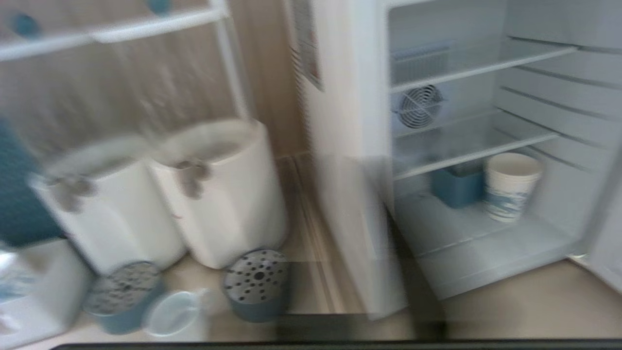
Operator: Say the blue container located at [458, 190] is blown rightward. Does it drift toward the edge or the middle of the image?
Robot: The edge
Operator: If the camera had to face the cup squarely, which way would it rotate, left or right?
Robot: Right
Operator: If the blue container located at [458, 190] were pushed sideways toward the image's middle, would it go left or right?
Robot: Left
